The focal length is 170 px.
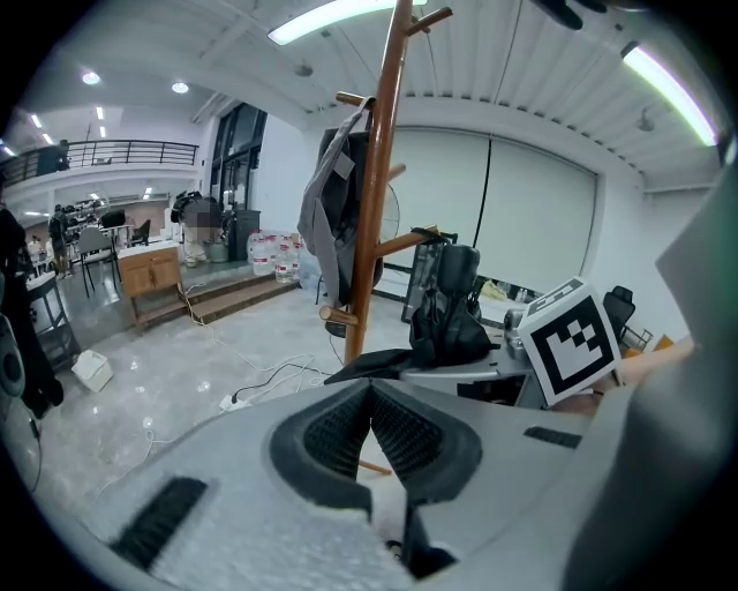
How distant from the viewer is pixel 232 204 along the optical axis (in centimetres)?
376.6

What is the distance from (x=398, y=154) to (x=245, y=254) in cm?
286.6

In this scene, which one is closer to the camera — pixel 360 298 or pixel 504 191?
pixel 360 298

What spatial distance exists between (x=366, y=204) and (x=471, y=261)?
0.15 meters

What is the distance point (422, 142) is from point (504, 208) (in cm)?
144.3

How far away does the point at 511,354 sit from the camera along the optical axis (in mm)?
122

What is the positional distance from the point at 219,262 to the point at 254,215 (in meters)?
0.97

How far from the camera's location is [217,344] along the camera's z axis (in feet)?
3.71

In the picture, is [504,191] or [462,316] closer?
[462,316]

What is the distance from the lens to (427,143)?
75.34 inches

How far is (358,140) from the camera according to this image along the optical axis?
0.19 m

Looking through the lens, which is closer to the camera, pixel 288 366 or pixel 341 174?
pixel 341 174

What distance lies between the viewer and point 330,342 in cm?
146.9

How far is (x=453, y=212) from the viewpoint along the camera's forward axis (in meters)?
2.09

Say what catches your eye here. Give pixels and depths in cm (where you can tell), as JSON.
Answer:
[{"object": "wooden cabinet", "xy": [150, 271]}, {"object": "grey garment", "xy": [329, 208], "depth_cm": 21.2}, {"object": "wooden coat stand", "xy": [375, 185], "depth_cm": 20.2}]

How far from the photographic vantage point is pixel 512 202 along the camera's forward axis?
1.73m

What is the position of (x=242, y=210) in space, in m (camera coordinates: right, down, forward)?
(-2.011, -1.342, 2.262)

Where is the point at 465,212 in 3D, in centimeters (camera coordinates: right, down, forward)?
(129.2, -109.5, 203.2)
